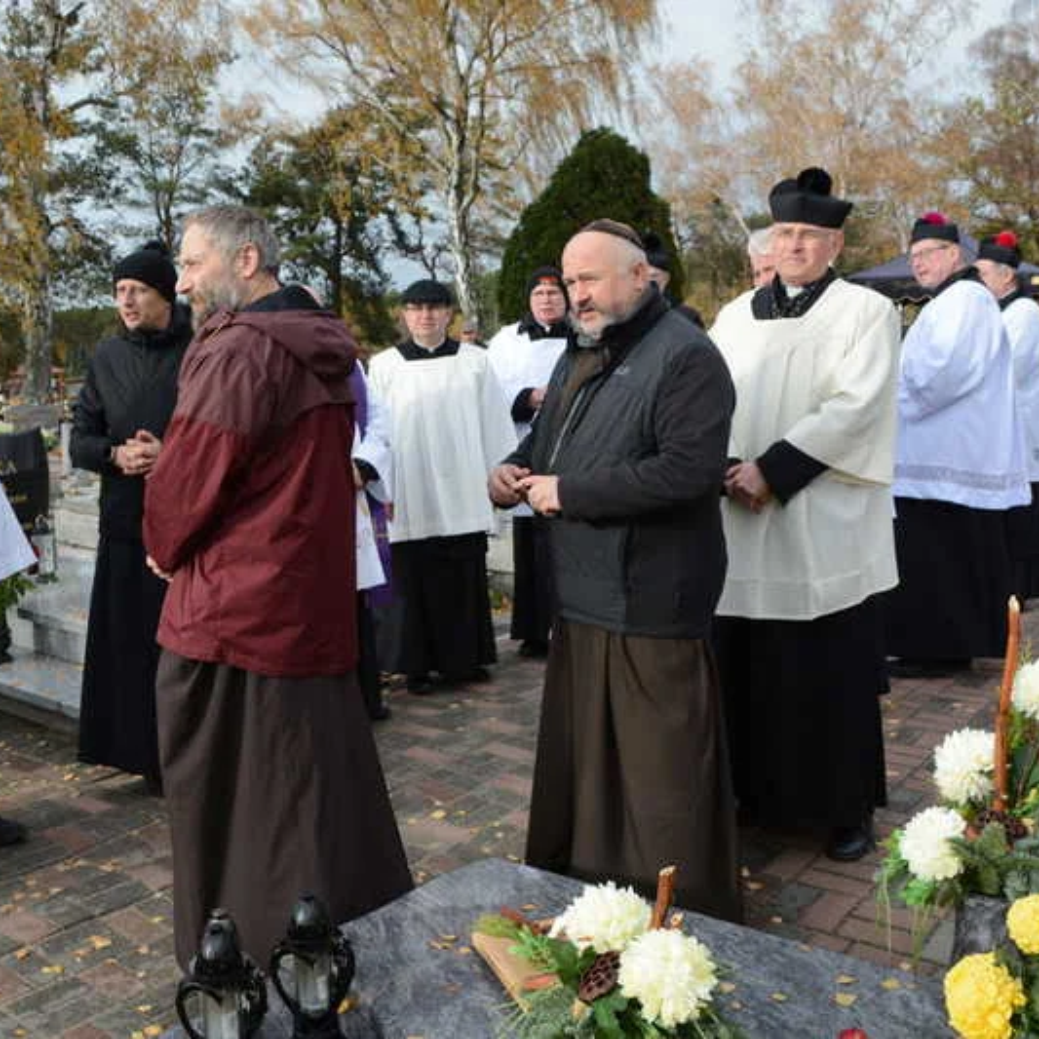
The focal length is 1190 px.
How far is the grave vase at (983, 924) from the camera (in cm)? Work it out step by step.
Opposite edges: (979, 895), (979, 953)
True size across the view ≈ 10.8 cm
Size in the image = 953 − 895 = 58 px
Depth = focal length × true size / size in the image = 1190 × 10.8 / 58 = 221.6 cm
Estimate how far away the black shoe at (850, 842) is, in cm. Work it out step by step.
Opposite edges: (825, 853), (875, 838)
True size across the view ≈ 17.7 cm
Size in the image = √((875 − 825)² + (853 − 838)²) = 52 px
Depth = focal length × true size / size in the image = 1190 × 17.7 / 52 = 405.1 cm
